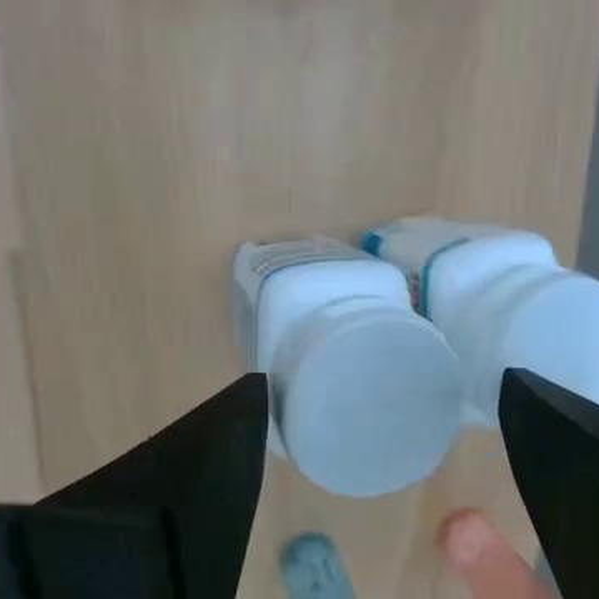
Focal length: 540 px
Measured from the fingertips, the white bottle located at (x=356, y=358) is 1.0 centimeters away.
